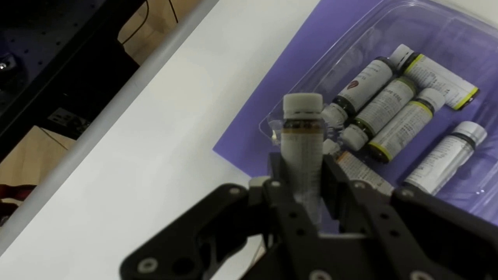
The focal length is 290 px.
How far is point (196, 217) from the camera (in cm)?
10.2
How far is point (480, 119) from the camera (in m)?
0.253
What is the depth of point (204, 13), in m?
0.354
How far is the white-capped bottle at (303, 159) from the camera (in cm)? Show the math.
Real size ~ 2.1 cm
Endpoints: (283, 158), (322, 160)
Apparent size = sqrt((322 - 283)**2 + (160 - 158)**2) = 39 px
Distance from the camera = focal length * real size / apparent size = 290 * 2.1 / 39 = 15.6 cm
